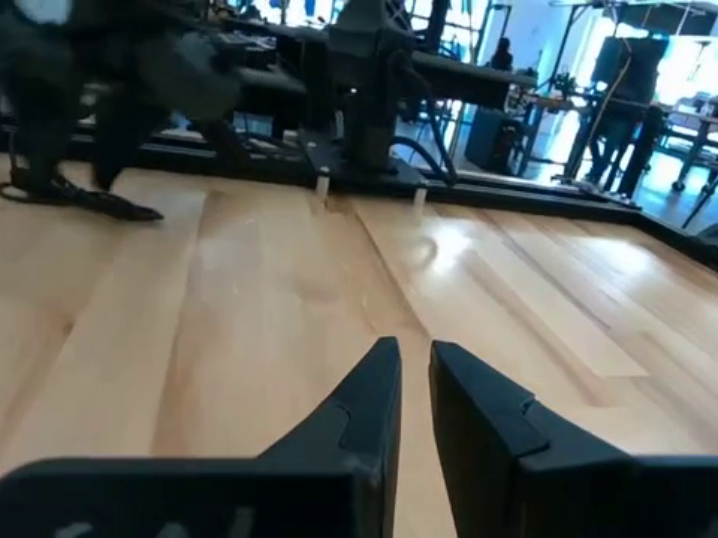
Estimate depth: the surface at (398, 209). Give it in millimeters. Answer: 492 mm
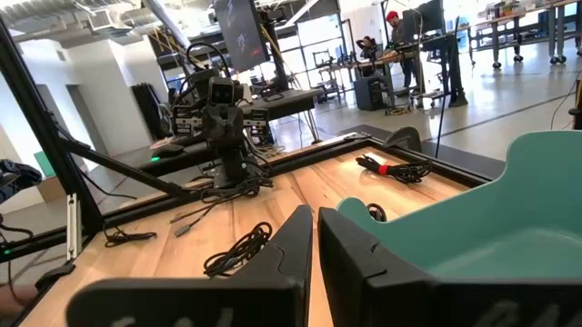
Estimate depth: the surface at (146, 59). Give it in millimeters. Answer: 5017 mm
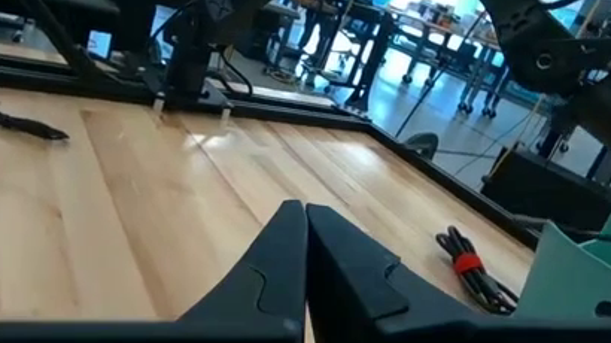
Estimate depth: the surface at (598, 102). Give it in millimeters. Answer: 416 mm
